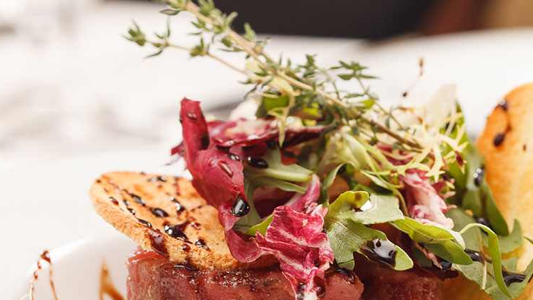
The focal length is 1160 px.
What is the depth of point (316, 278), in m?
0.297
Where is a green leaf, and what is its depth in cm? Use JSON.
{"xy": [355, 240], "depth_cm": 30.4}
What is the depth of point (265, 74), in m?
0.336
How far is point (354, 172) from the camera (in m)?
0.339
